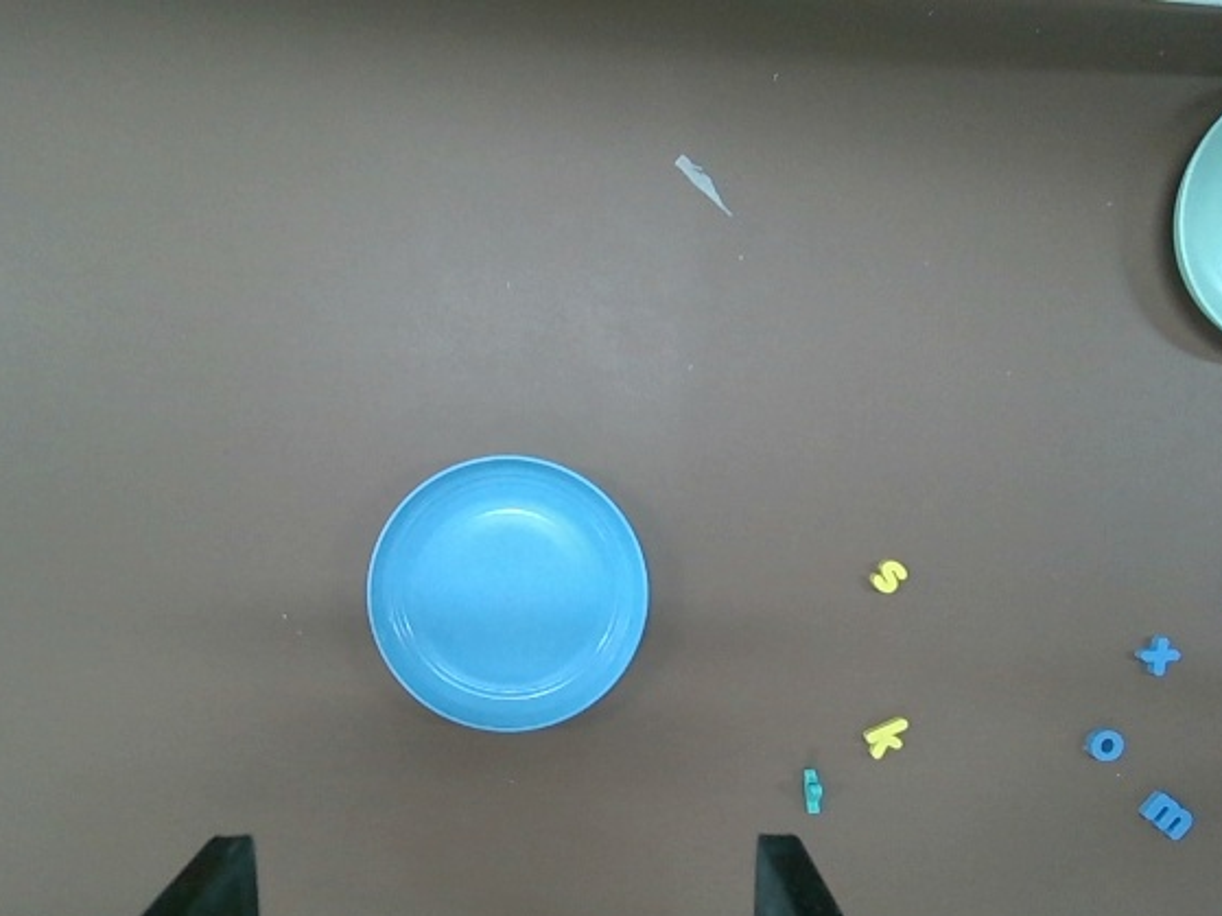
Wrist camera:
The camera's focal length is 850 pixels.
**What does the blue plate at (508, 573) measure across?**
19.7 centimeters.

